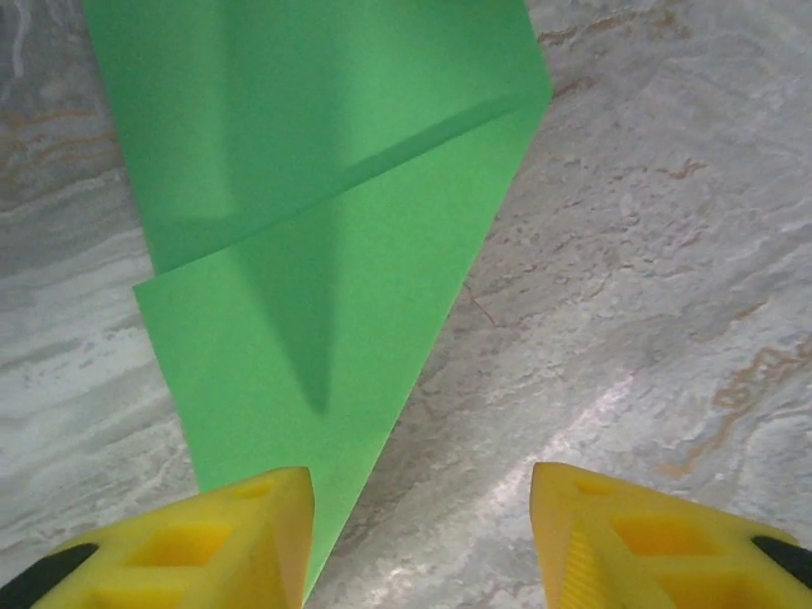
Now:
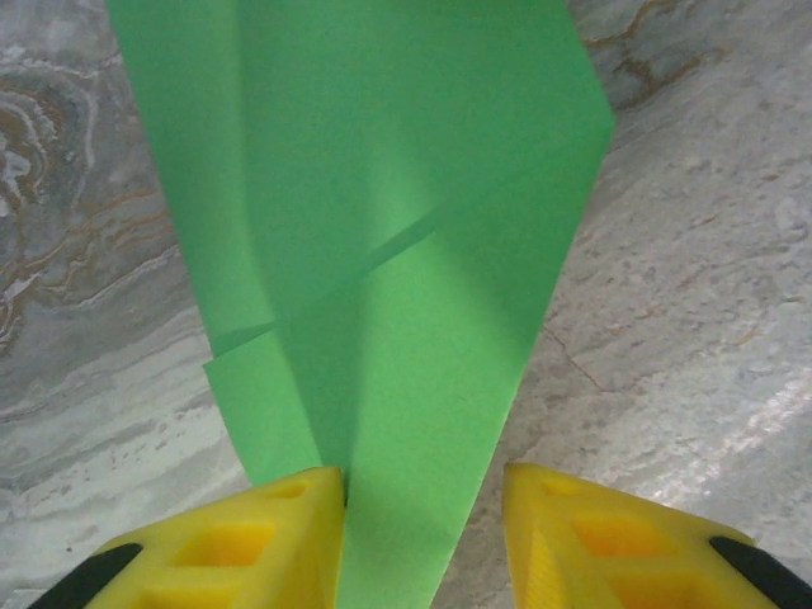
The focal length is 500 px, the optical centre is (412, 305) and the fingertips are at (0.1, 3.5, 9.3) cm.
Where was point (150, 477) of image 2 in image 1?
[70, 396]
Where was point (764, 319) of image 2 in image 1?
[609, 279]
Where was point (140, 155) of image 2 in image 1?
[79, 75]
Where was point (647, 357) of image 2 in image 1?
[530, 301]
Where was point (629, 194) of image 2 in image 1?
[524, 176]
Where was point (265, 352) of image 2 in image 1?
[210, 276]
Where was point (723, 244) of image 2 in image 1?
[586, 221]
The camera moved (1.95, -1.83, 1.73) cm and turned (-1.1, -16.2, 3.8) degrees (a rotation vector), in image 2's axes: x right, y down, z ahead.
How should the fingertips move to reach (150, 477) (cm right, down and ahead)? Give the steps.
Same point in image 1: (70, 396)
Lens distortion: small
Corrected for the turn = (70, 396) rotated by (1.1, 16.2, -3.8) degrees = (254, 390)
Disparity in x = 254 - 150 = 104 px
Pixels from centre = 254 - 412 = -158 px
Depth = (focal length * move right - pixels from centre * move ahead) / disparity = (500 * 1.95 - (-158) * 1.73) / 104 = (975 - (-273.34)) / 104 = 1248.34 / 104 = 12.0 cm
Right of the camera = (x - centre x) * depth / focal length = (150 - 412) * 12.0 / 500 = -6.3 cm
Down from the camera = (y - centre y) * depth / focal length = (477 - 305) * 12.0 / 500 = 4.1 cm
Offset = (right, down, depth) - fingertips = (-6.3, 4.1, 12.0) - (0.1, 3.5, 9.3) = (-6.4, 0.6, 2.7) cm
Is that point where the fingertips would close? no
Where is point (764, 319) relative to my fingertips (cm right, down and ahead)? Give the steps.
Same point in image 1: (609, 279)
Lens distortion: small
Corrected for the turn = (609, 279) rotated by (1.1, 16.2, -3.8) degrees = (796, 243)
Disparity in y = 243 - 319 = -76 px
Pixels from centre = 243 - 305 = -62 px
Depth = (focal length * move down - pixels from centre * move ahead) / disparity = (500 * (-1.83) - (-62) * 1.73) / (-76) = (-915 - (-107.26)) / (-76) = -807.74 / (-76) = 10.6 cm
Right of the camera = (x - centre x) * depth / focal length = (764 - 412) * 10.6 / 500 = 7.5 cm
Down from the camera = (y - centre y) * depth / focal length = (319 - 305) * 10.6 / 500 = 0.3 cm
Offset = (right, down, depth) - fingertips = (7.5, 0.3, 10.6) - (0.1, 3.5, 9.3) = (7.4, -3.2, 1.3) cm
Is that point where the fingertips would close? no
